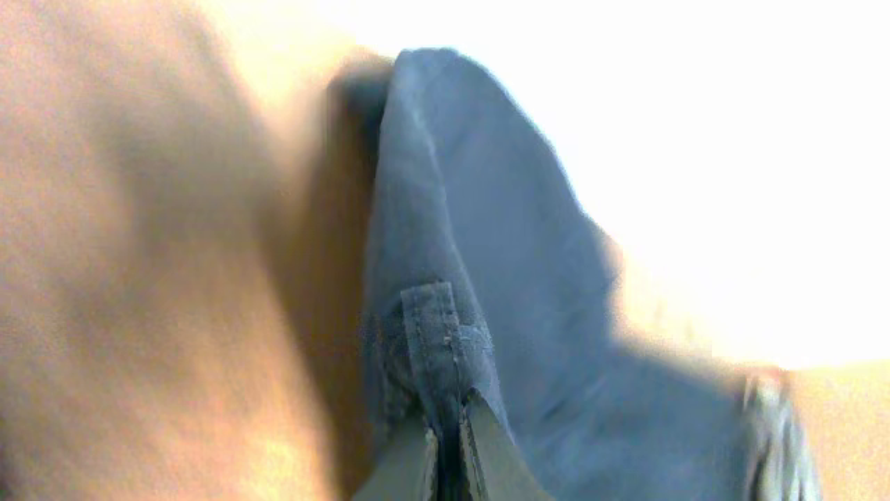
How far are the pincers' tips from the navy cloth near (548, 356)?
32.5 centimetres
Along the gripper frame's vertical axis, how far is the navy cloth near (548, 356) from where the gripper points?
down: 18.9 centimetres
